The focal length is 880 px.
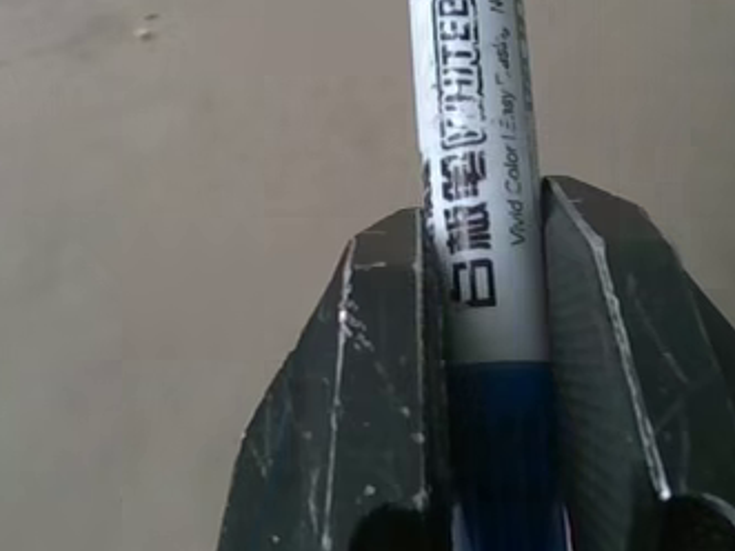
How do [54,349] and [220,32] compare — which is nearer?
[54,349]

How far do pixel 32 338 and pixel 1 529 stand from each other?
24 millimetres

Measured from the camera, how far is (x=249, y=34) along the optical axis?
141 millimetres

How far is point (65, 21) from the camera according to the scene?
0.452ft

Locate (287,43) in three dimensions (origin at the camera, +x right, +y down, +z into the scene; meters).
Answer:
(-0.013, -0.038, 0.141)

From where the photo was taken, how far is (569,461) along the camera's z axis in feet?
0.259

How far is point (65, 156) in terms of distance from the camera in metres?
0.129

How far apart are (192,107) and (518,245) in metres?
0.066

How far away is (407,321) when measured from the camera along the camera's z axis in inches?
2.79

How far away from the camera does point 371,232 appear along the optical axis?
86 millimetres

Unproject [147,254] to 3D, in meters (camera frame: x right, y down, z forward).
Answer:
(-0.030, -0.003, 0.124)

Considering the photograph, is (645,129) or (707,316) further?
(645,129)

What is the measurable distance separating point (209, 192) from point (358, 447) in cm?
7.4

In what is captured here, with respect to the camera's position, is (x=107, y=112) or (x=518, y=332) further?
(x=107, y=112)

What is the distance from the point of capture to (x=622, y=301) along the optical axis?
70 millimetres

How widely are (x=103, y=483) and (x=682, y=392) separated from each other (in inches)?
2.91

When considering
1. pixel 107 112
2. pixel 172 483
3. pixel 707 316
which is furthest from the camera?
pixel 107 112

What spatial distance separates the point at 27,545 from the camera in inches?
4.19

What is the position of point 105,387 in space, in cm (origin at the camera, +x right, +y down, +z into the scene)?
(-3.3, 1.4, 11.6)

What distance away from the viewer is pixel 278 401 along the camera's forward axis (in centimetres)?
6.8

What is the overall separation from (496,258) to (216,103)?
6.4 cm

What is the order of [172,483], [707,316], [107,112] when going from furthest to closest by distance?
[107,112], [172,483], [707,316]
